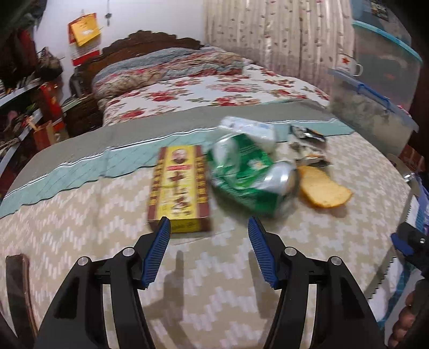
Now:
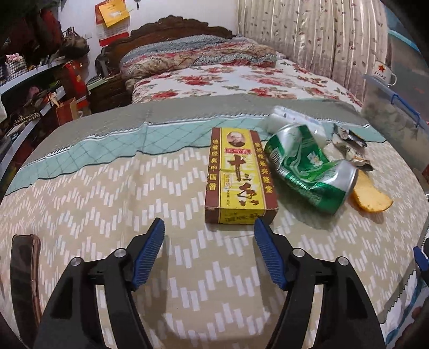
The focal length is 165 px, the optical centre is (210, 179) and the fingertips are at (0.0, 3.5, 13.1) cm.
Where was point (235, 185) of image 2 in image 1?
[172, 198]
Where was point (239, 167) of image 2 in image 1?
[178, 182]
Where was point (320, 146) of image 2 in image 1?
[268, 150]
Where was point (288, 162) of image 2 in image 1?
[224, 172]
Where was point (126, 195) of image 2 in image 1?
[91, 214]
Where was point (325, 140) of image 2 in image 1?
[274, 143]
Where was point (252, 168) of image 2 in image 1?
[190, 182]
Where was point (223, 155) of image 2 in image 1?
[165, 173]
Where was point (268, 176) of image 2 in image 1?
[205, 187]
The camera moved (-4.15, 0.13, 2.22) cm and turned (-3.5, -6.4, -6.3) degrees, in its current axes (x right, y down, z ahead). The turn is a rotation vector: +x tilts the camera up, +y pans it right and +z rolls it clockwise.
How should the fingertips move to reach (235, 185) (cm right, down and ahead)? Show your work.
In image 1: (172, 198)
Lens distortion: small
Corrected for the turn = (172, 198) rotated by (3.5, 6.4, 6.3) degrees = (190, 184)
Parallax in x = 190 - 235 = -45 px
Pixels from centre = 190 - 210 = -20 px
Depth = (focal length · move right - pixels from centre · move ahead) / parallax = (165 · (-4.15) - (-20) · 2.22) / (-45) = (-684.75 - (-44.4)) / (-45) = -640.35 / (-45) = 14.2 cm
Right of the camera = (x - centre x) · depth / focal length = (235 - 210) · 14.2 / 165 = 2.2 cm
Down from the camera = (y - centre y) · depth / focal length = (185 - 179) · 14.2 / 165 = 0.5 cm
Offset = (right, down, depth) - fingertips = (2.2, 0.5, 14.2) - (0.0, 3.5, 13.1) = (2.2, -3.0, 1.1) cm
Is that point where the fingertips would close? no
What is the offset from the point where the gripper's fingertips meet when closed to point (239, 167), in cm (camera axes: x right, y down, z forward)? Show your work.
In image 1: (178, 182)
Lens distortion: small
Corrected for the turn = (178, 182) rotated by (3.5, 6.4, 6.3) degrees = (197, 169)
Parallax in x = 197 - 239 = -42 px
Pixels from centre = 197 - 210 = -13 px
Depth = (focal length · move right - pixels from centre · move ahead) / parallax = (165 · (-4.15) - (-13) · 2.22) / (-42) = (-684.75 - (-28.86)) / (-42) = -655.89 / (-42) = 15.6 cm
Right of the camera = (x - centre x) · depth / focal length = (239 - 210) · 15.6 / 165 = 2.7 cm
Down from the camera = (y - centre y) · depth / focal length = (167 - 179) · 15.6 / 165 = -1.1 cm
Offset = (right, down, depth) - fingertips = (2.7, -1.1, 15.6) - (0.0, 3.5, 13.1) = (2.7, -4.6, 2.5) cm
Is that point where the fingertips would close? no
